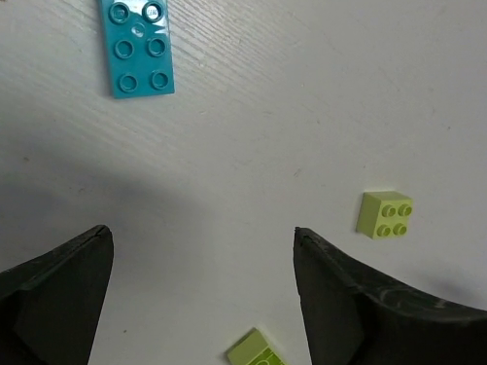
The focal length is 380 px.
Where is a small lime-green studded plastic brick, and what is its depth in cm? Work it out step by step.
Location: (385, 212)
Edges: (359, 215), (409, 215)
Span in the image = 409 - 359 = 50 px
Physical span ≈ 3.6 cm
Depth = focal length × physical span / span in the image = 380 × 3.6 / 50 = 27.4 cm
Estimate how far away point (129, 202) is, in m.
0.234
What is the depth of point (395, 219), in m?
0.289
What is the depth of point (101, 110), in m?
0.210
